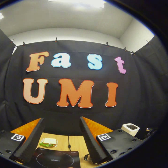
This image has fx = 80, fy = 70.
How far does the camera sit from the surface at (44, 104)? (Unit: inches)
That's 25.2 in.
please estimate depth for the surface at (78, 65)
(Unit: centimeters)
Its depth is about 75.4 cm.
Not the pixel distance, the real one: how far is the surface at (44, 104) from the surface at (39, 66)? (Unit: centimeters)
That's roughly 47.1 cm.
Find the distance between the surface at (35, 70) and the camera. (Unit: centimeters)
67.9 cm, roughly.
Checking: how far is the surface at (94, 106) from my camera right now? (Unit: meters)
Roughly 0.709 m from the viewpoint.
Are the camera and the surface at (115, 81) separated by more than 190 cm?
no
